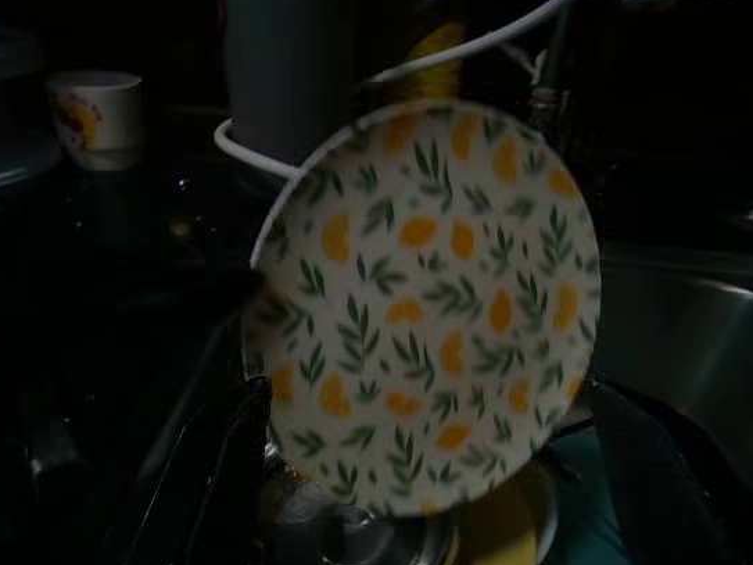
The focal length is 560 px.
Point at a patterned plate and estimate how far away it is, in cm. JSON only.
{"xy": [420, 325], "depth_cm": 25.7}
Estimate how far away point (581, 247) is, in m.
0.28
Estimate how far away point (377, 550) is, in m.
0.33
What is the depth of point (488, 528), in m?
0.35
